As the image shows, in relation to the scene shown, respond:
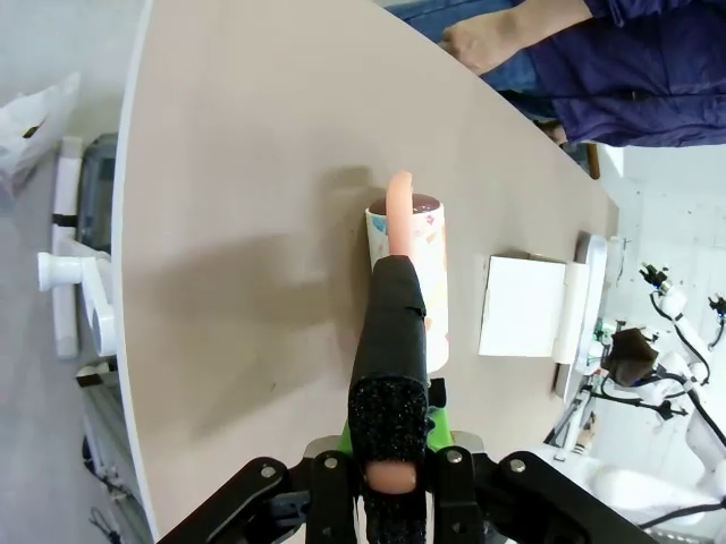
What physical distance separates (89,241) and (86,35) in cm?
48.6

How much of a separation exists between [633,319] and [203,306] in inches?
142.92

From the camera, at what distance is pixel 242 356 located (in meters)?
0.190

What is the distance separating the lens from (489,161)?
0.368 m

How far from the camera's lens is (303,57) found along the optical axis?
7.45 inches

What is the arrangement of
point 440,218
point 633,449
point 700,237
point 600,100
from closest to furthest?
point 440,218 < point 600,100 < point 700,237 < point 633,449

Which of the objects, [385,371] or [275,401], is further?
[275,401]

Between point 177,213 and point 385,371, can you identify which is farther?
point 177,213

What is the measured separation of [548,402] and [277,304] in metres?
0.741

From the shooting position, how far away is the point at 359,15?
0.212m

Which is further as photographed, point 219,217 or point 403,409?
point 219,217

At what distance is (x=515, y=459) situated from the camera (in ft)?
0.314

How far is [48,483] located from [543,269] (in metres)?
1.170

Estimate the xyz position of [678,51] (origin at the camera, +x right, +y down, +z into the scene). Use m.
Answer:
(0.404, -0.292, 0.358)

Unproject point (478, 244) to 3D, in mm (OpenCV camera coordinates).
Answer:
(104, -31, 370)

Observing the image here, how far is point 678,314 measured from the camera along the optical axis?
5.534 ft

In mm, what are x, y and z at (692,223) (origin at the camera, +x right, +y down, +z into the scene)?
(2886, -475, 2801)

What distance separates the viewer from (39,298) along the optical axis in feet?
2.316

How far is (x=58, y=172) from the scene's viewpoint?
0.690m

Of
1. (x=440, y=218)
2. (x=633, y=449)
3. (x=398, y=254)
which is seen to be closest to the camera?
(x=398, y=254)

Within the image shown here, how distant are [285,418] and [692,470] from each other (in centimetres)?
421.4

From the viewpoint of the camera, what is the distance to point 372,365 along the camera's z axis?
103mm

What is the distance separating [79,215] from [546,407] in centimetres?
107.0
